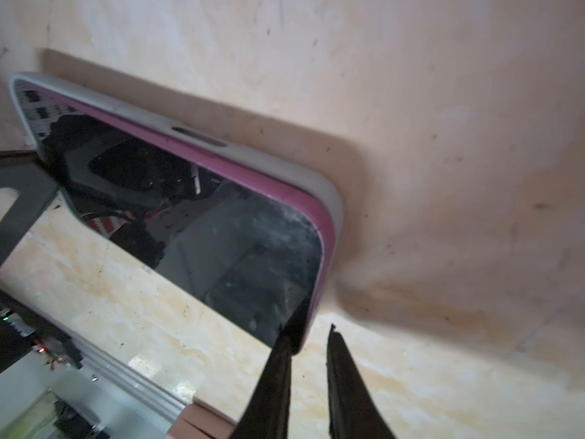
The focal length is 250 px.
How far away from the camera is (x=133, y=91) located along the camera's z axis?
9.5cm

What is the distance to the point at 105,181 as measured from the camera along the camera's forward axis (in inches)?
4.19

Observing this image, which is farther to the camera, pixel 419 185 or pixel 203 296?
pixel 203 296

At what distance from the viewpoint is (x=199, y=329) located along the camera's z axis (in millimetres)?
169

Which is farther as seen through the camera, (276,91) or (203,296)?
(203,296)

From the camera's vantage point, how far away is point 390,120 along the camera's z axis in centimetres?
6.1

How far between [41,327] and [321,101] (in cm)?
47.8

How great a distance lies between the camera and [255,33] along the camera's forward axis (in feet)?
0.216

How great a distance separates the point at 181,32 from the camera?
2.96 inches

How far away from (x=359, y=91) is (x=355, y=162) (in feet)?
0.058

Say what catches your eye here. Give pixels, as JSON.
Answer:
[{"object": "case", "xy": [257, 159]}]

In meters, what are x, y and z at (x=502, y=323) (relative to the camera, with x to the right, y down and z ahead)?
(0.066, 0.031, 0.073)

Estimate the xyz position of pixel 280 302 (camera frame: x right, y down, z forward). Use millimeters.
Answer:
(-4, 27, 87)

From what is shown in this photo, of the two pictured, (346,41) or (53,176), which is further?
(53,176)

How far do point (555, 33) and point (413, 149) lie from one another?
0.101 ft

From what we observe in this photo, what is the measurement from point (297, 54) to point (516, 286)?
0.086 meters

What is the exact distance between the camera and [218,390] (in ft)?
0.683

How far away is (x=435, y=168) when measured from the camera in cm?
6.2
